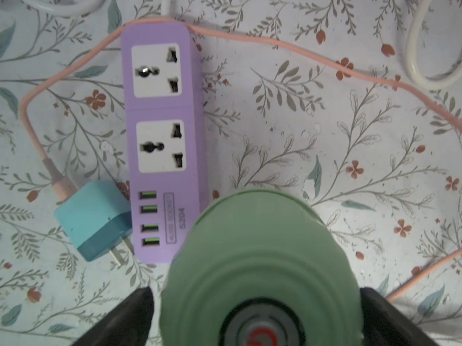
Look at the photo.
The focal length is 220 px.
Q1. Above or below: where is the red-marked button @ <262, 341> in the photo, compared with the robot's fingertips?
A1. below

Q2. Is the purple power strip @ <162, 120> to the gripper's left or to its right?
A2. left

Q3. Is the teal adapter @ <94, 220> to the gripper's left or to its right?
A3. left

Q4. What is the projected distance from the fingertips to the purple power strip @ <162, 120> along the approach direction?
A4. 3.4 inches

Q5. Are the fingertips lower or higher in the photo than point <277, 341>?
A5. higher

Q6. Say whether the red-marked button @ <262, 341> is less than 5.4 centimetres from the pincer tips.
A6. yes

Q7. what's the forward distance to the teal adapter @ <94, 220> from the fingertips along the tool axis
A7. 2.6 inches

